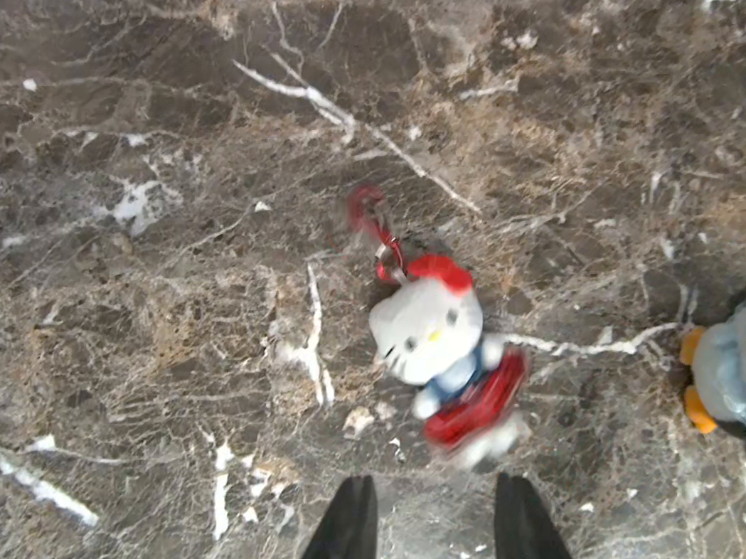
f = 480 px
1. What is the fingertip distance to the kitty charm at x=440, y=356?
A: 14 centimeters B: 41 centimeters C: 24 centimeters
A
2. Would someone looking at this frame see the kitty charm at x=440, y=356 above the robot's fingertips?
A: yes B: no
A
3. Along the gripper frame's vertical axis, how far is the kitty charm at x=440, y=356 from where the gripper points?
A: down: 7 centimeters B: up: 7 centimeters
A
